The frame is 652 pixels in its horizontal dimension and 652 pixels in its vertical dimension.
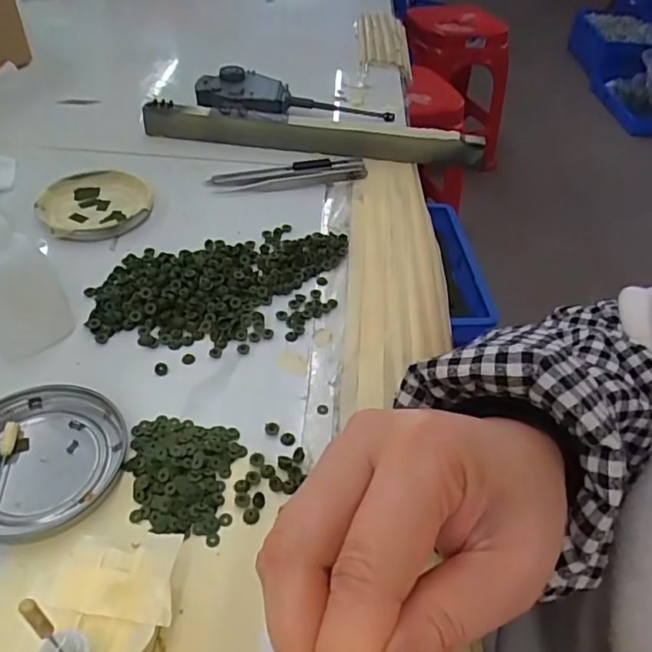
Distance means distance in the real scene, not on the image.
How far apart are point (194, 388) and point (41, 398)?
0.08 metres

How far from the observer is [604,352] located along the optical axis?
0.953ft

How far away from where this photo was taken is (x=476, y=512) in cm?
16.6

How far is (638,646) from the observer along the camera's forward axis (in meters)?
0.21

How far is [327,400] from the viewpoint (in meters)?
0.30

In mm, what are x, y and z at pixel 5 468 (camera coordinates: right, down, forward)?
(-151, 67, 265)

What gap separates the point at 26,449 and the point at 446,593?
214 millimetres

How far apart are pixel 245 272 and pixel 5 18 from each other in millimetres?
436

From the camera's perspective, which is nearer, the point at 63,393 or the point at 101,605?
the point at 101,605

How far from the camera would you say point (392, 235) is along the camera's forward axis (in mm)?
413

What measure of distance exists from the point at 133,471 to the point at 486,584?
0.17m

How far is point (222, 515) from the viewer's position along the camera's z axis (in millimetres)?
255

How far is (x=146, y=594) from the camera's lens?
197 millimetres

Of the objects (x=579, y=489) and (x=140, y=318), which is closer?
(x=579, y=489)

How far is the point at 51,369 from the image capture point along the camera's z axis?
1.016ft

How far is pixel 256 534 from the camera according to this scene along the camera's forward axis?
24.8 cm

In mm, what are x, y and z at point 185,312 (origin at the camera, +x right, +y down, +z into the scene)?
(-84, -8, 335)

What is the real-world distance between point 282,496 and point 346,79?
50.6 centimetres

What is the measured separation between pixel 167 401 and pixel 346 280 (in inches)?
5.45

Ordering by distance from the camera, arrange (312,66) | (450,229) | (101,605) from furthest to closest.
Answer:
(450,229) → (312,66) → (101,605)

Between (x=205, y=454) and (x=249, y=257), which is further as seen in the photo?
(x=249, y=257)

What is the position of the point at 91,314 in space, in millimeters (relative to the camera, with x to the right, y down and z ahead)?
(-140, -7, 333)

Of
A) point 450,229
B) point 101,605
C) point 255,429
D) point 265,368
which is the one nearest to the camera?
point 101,605
